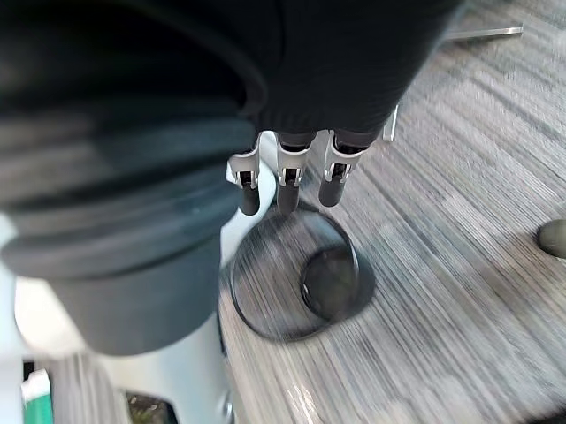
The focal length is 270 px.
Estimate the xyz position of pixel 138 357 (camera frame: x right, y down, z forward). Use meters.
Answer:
(-0.031, 0.031, 0.061)

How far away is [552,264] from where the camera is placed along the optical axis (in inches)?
17.14

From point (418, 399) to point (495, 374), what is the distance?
13.8 cm

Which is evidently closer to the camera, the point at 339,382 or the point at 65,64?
the point at 65,64

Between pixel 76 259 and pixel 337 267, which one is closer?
pixel 76 259

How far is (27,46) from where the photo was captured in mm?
34

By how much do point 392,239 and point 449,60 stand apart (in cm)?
42.9

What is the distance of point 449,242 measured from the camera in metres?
0.52

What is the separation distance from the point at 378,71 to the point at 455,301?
0.57 meters

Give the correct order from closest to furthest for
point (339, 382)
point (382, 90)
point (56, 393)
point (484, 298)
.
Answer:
1. point (382, 90)
2. point (484, 298)
3. point (339, 382)
4. point (56, 393)

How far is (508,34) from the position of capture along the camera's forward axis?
1.769ft

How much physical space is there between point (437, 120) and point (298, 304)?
0.53 metres

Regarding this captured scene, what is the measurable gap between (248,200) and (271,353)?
63.4 centimetres

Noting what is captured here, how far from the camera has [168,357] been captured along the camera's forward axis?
6.4 cm

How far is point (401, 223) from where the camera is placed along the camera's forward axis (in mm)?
579

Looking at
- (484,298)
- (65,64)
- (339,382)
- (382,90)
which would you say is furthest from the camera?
(339,382)

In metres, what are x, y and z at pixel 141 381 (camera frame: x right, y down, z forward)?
(-0.031, 0.037, 0.062)

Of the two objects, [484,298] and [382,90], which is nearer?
[382,90]

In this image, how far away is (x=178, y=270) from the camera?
6.5 centimetres

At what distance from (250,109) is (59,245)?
4.9 centimetres

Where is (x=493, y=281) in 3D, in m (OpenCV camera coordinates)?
(0.392, 0.102, 0.474)

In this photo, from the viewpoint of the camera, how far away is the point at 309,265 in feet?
2.14

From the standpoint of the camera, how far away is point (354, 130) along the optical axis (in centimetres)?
8.4
